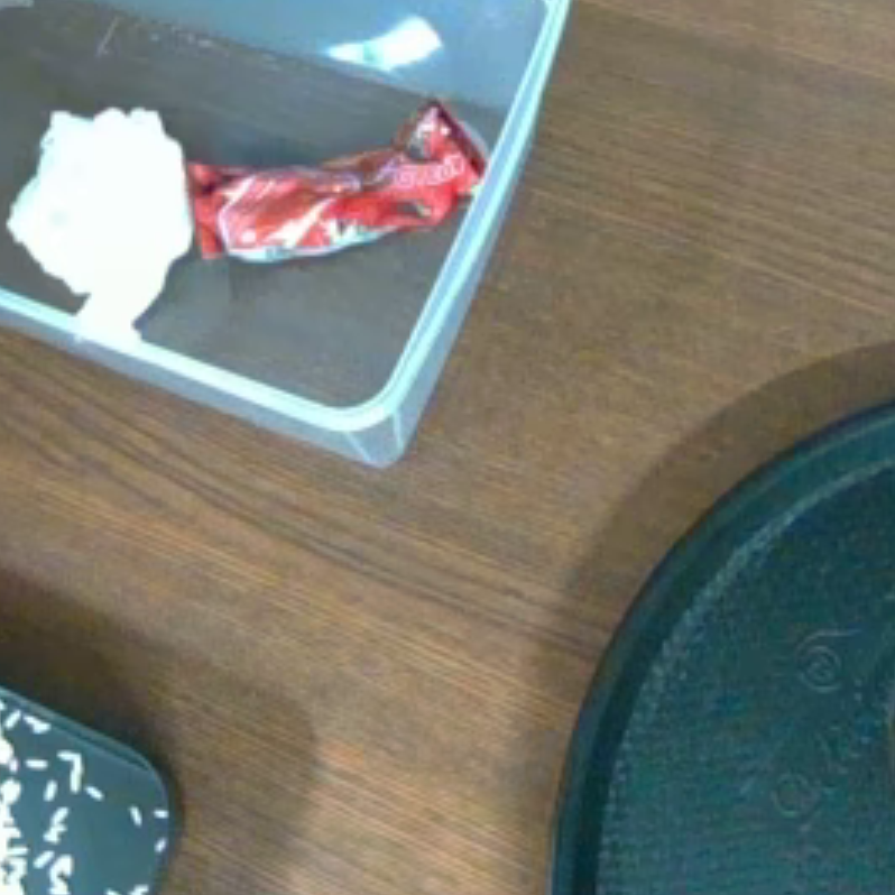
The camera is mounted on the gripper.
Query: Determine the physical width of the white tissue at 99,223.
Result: 2.9 in
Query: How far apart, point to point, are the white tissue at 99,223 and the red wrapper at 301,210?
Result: 3.3 in
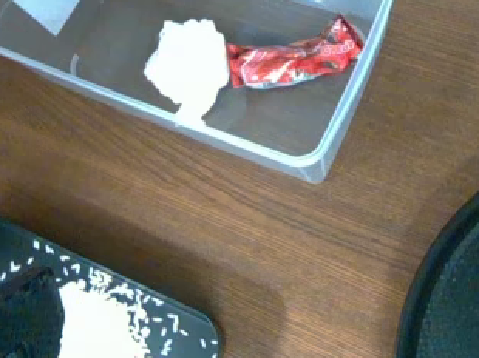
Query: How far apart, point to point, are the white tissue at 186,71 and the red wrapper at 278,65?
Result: 3.3 in
